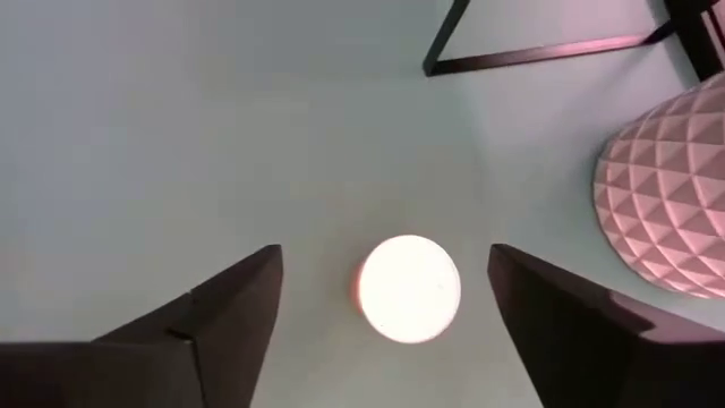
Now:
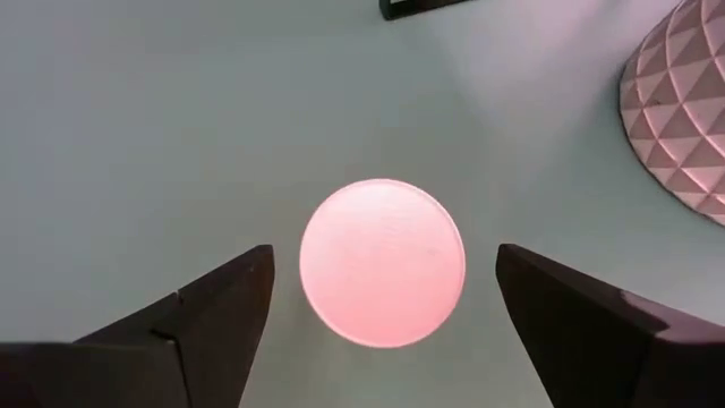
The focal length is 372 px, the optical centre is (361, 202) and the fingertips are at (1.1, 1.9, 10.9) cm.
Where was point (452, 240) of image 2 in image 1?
[453, 279]
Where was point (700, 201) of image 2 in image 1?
[633, 261]
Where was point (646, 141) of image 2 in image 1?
[605, 210]
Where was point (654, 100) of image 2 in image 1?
[616, 182]
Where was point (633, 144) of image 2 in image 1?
[597, 209]
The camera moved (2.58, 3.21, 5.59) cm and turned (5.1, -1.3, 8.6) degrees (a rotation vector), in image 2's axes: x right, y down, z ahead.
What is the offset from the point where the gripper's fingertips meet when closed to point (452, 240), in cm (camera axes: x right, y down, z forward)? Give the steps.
In image 1: (453, 279)
Lens distortion: small
With the camera's turn undone = (453, 279) rotated by (-5.1, 1.3, -8.6) degrees = (477, 299)
Parallax in y = 299 − 240 = 59 px
Pixels from centre = 299 − 202 = 97 px
Depth = (focal length × move down − pixels from centre × move ahead) / parallax = (372 × 3.21 − 97 × 5.59) / 59 = (1194.12 − 542.23) / 59 = 651.89 / 59 = 11.0 cm
Right of the camera = (x − centre x) × depth / focal length = (452 − 361) × 11.0 / 372 = 2.7 cm
Down from the camera = (y − centre y) × depth / focal length = (240 − 202) × 11.0 / 372 = 1.1 cm
From the fingertips = (right, down, depth) − fingertips = (2.7, 1.1, 11.0) − (1.1, 1.9, 10.9) = (1.6, -0.8, 0.1) cm
Between the fingers? yes
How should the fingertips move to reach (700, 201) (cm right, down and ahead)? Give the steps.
In image 1: (633, 261)
Lens distortion: small
With the camera's turn undone = (633, 261) rotated by (-5.1, 1.3, -8.6) degrees = (658, 253)
Parallax in y = 253 − 201 = 52 px
Pixels from centre = 253 − 202 = 51 px
Depth = (focal length × move down − pixels from centre × move ahead) / parallax = (372 × 3.21 − 51 × 5.59) / 52 = (1194.12 − 285.09) / 52 = 909.03 / 52 = 17.5 cm
Right of the camera ≈ 16.2 cm
Down from the camera ≈ -0.1 cm
From the fingertips = (right, down, depth) − fingertips = (16.2, -0.1, 17.5) − (1.1, 1.9, 10.9) = (15.1, -2.0, 6.6) cm
Between the fingers? no
